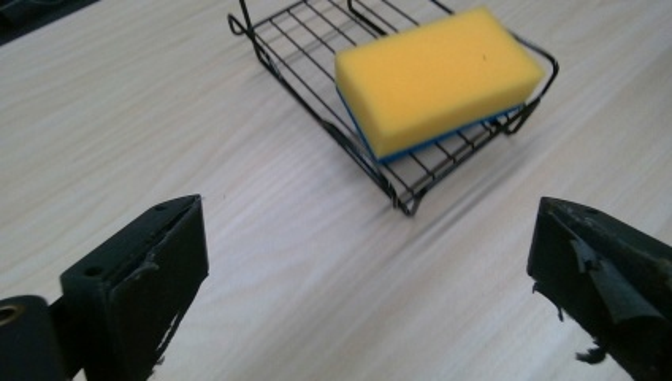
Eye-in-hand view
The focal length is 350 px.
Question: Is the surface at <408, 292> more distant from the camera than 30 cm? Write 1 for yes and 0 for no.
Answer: 0

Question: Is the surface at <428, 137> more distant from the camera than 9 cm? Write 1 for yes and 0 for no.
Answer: 1

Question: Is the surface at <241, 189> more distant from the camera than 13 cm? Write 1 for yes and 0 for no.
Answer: 1

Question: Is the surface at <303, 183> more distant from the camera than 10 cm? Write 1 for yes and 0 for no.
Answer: 1

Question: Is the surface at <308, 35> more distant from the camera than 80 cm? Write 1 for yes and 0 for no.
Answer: 0

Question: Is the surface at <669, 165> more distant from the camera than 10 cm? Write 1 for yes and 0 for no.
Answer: 1

